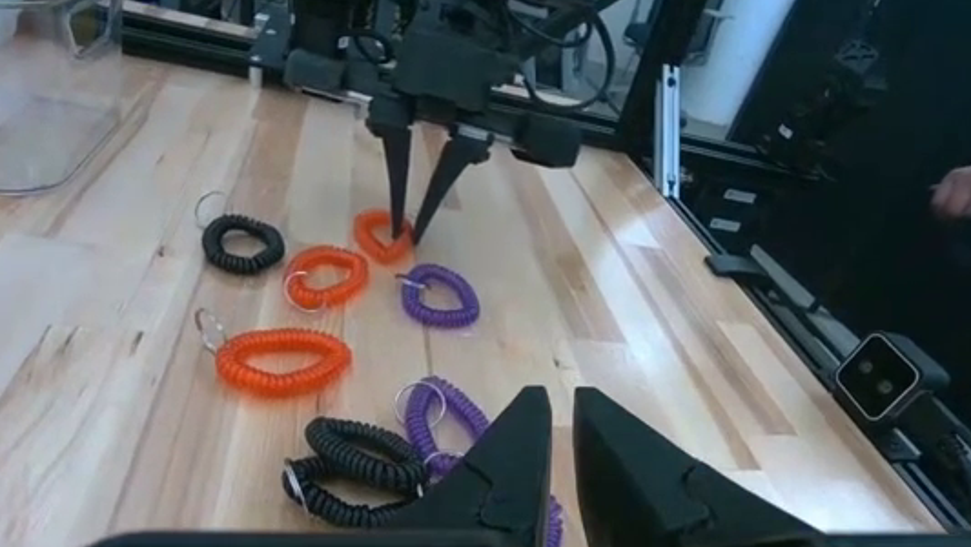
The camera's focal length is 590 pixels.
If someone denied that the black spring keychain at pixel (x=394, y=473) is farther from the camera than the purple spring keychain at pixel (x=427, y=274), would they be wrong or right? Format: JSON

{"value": "right"}

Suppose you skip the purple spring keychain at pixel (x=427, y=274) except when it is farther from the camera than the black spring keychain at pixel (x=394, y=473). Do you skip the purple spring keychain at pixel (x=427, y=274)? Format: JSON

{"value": "no"}

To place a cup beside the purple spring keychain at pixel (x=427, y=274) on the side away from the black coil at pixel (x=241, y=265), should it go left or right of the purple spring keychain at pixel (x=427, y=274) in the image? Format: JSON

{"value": "right"}

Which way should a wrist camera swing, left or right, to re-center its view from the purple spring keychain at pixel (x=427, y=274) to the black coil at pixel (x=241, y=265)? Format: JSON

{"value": "left"}

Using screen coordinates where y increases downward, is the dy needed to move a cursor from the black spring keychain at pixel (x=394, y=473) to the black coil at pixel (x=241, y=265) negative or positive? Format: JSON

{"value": "negative"}

